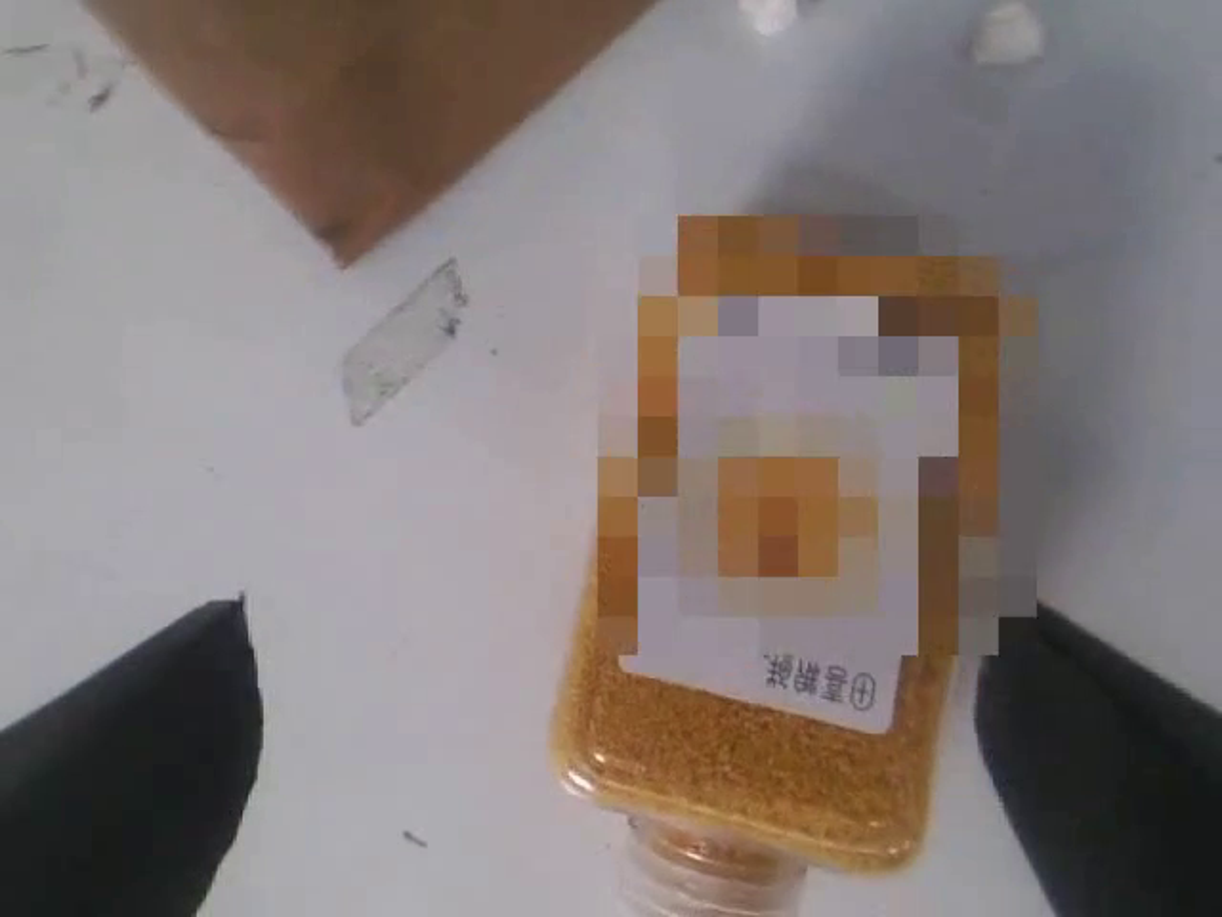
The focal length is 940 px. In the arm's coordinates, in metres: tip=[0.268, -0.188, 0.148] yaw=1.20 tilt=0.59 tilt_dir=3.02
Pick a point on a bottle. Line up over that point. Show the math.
Bottle: at (783, 575)
Where the gripper would land: (675, 648)
Error right in the image ≈ 0.022 m
Error up in the image ≈ 0.014 m
Image right, in the arm's axes = (cos(yaw), sin(yaw)) = (cos(1.20), sin(1.20)) = (0.362, 0.932)
Image up, in the arm's axes = (-sin(yaw), cos(yaw)) = (-0.932, 0.362)
Move = error right · image right + error up · image up = 0.022 · (0.362, 0.932) + 0.014 · (-0.932, 0.362) = (-0.005, 0.026) m
Target = tip + move = (0.268, -0.188) + (-0.005, 0.026) = (0.263, -0.162) m
Length of the move = √((-0.005)² + 0.026²) = 0.026 m
Lined up to begin with (within 0.02 m)? 0.026 ≥ 0.02, so no
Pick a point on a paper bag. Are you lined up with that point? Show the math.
Paper bag: at (365, 98)
Where the gripper would land: (675, 648)
Error right in the image ≈ -0.077 m
Error up in the image ≈ 0.133 m
Image right, in the arm's axes = (cos(yaw), sin(yaw)) = (cos(1.20), sin(1.20)) = (0.362, 0.932)
Image up, in the arm's axes = (-sin(yaw), cos(yaw)) = (-0.932, 0.362)
Move = error right · image right + error up · image up = -0.077 · (0.362, 0.932) + 0.133 · (-0.932, 0.362) = (-0.152, -0.024) m
Target = tip + move = (0.268, -0.188) + (-0.152, -0.024) = (0.116, -0.212) m
Length of the move = √((-0.152)² + (-0.024)²) = 0.154 m
Lined up (within 0.02 m)? 0.154 ≥ 0.02, so no
